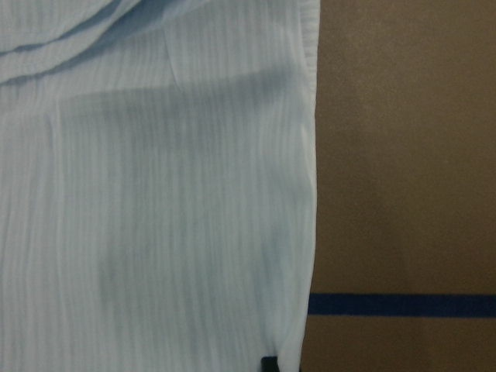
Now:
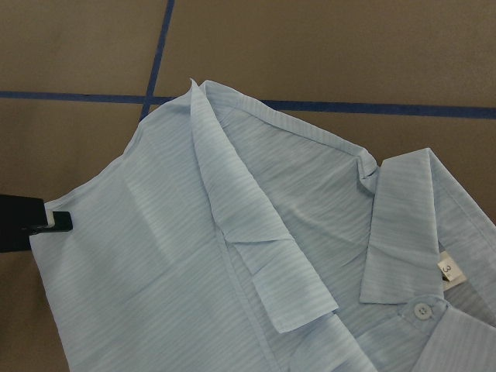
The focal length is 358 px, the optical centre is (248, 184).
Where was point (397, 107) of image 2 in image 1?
[377, 304]
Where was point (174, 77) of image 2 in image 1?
out of view
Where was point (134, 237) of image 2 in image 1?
out of view
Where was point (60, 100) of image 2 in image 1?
out of view
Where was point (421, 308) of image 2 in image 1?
out of view
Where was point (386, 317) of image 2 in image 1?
out of view
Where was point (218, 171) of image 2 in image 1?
out of view
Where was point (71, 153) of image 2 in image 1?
out of view
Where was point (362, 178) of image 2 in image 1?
out of view
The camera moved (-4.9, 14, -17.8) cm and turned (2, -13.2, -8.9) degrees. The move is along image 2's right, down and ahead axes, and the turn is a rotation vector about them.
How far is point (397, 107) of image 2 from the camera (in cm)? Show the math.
Match in image 1: (377, 304)
Lens distortion: small
Without the rotation = (377, 304) rotated by (-2, 13.2, 8.9) degrees = (458, 361)
Shift in y = 361 − 107 = 254 px
Pixels from centre = 361 − 184 = 177 px
Depth = (focal length × move down − pixels from centre × move ahead) ÷ shift = (358 × 14 − 177 × (-17.8)) ÷ 254 = (5012 − (-3150.6)) ÷ 254 = 8162.6 ÷ 254 = 32.1 cm
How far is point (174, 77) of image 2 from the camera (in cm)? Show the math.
Match in image 1: out of view, so can't triangulate
Depth ≈ 40.9 cm
